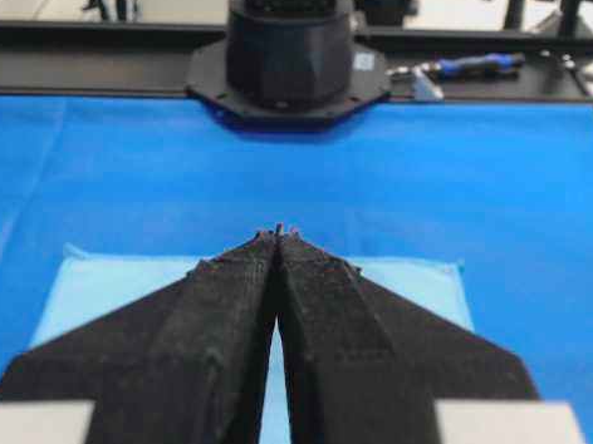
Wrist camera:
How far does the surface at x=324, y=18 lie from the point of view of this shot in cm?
70.6 cm
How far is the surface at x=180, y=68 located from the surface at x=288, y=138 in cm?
18.4 cm
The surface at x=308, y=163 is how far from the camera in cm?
70.6 cm
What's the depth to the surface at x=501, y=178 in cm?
69.2 cm
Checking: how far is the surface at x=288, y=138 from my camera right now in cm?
74.1 cm
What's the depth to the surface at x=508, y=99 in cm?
81.8 cm
